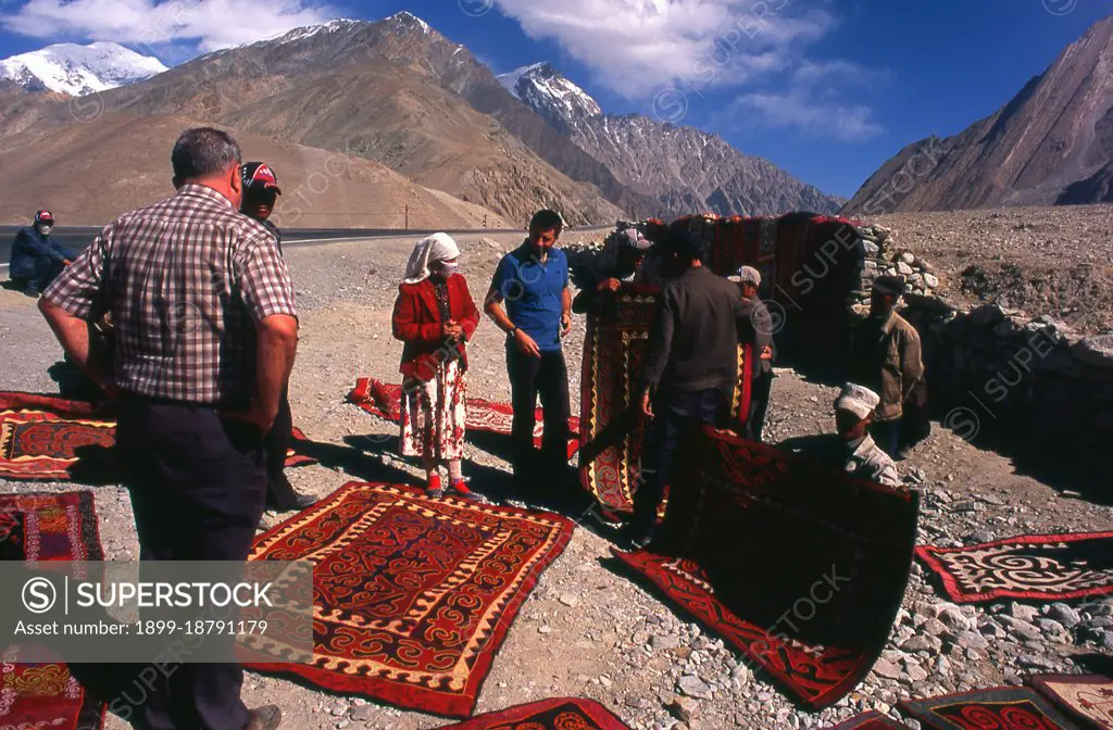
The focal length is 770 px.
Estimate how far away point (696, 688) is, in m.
3.135
